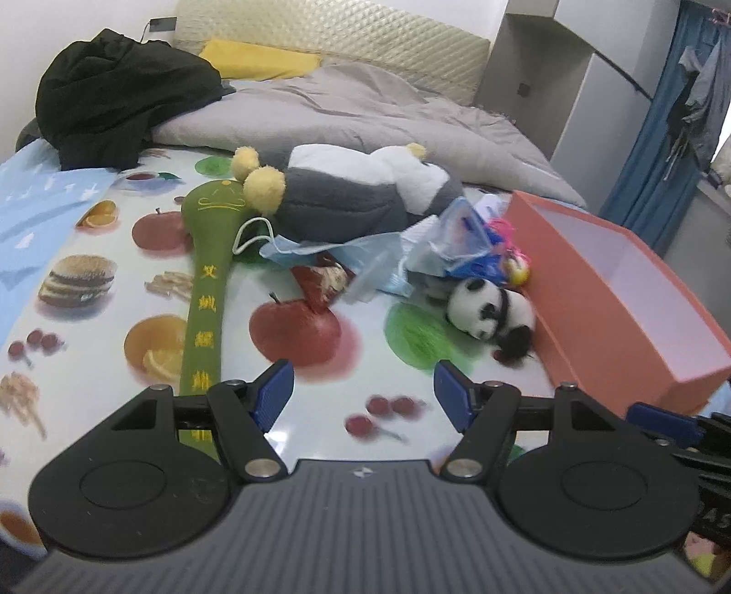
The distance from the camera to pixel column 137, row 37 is 122.0cm.
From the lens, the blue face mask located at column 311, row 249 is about 33.0cm away.
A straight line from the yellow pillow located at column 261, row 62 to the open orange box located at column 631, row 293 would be 173.8cm long.
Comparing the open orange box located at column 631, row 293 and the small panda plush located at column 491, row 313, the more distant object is the open orange box.
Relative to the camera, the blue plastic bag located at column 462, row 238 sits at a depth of 32.4cm.
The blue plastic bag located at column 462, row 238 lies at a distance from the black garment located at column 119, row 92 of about 65.1cm.
